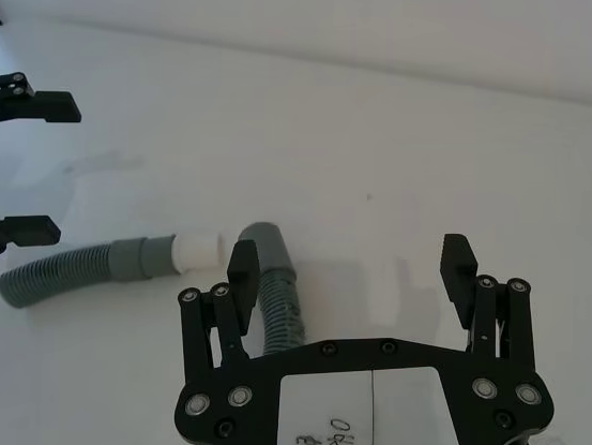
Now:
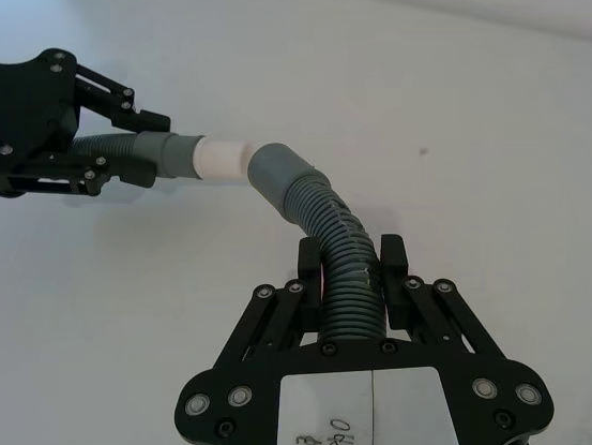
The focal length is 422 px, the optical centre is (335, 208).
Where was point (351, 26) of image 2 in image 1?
[278, 135]
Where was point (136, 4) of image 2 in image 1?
[86, 120]
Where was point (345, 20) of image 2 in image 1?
[273, 130]
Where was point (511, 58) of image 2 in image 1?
[408, 157]
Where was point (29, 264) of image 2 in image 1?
out of view
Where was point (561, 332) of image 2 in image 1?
hidden
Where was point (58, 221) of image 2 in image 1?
[6, 323]
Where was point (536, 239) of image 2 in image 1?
[436, 303]
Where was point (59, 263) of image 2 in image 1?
[6, 364]
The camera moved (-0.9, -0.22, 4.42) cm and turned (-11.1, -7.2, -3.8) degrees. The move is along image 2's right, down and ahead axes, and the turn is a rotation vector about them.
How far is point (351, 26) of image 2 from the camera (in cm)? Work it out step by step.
In image 1: (278, 135)
Lens distortion: small
With the camera's turn undone = (278, 135) rotated by (11.1, 7.2, 3.8) degrees = (338, 46)
Disparity in y = 46 - 26 = 20 px
Pixels from centre = 46 - 208 = -162 px
Depth = (focal length * move down - pixels from centre * move ahead) / disparity = (422 * (-0.22) - (-162) * 4.42) / 20 = (-92.84 - (-716.04)) / 20 = 623.2 / 20 = 31.2 cm
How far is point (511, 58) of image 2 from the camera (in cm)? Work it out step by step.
In image 1: (408, 157)
Lens distortion: small
With the camera's turn undone = (408, 157) rotated by (11.1, 7.2, 3.8) degrees = (475, 75)
Disparity in x = 475 - 511 = -36 px
Pixels from centre = 475 - 335 = 140 px
Depth = (focal length * move right - pixels from centre * move ahead) / disparity = (422 * (-0.9) - 140 * 4.42) / (-36) = (-379.8 - 618.8) / (-36) = -998.6 / (-36) = 27.7 cm
